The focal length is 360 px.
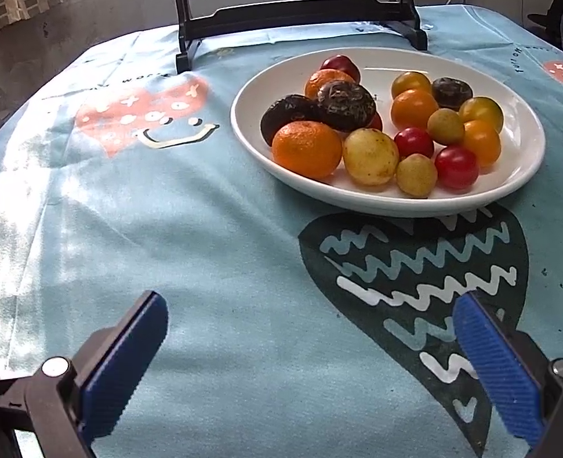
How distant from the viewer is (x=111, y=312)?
0.185m

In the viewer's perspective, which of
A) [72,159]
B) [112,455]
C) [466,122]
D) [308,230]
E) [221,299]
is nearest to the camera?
[112,455]

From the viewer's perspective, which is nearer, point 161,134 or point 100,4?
point 161,134

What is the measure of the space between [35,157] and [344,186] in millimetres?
302

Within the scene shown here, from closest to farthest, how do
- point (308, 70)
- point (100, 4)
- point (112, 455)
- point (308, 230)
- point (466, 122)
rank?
point (112, 455) → point (308, 230) → point (466, 122) → point (308, 70) → point (100, 4)

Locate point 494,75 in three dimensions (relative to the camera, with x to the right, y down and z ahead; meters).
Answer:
(0.258, -0.182, 0.347)

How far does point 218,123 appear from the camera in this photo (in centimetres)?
31.3

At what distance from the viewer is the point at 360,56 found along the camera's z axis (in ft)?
1.134

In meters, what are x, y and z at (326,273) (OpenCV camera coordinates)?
(0.024, 0.024, 0.189)

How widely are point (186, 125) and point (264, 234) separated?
164mm

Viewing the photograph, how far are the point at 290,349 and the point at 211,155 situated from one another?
171 mm

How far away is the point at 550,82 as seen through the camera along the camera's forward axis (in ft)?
1.070

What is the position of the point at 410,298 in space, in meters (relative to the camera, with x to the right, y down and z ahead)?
(0.069, 0.038, 0.181)

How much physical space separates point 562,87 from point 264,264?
1.388 ft

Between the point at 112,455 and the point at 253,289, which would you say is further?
the point at 253,289

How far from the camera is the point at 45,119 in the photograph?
0.336 meters

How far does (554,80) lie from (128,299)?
513 mm

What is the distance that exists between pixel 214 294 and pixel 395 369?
10.2 centimetres

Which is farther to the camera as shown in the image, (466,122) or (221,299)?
(466,122)

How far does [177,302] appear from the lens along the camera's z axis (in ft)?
0.624

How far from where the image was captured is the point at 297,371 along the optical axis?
0.159 metres

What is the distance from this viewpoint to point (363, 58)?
0.346 metres

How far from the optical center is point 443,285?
0.602ft
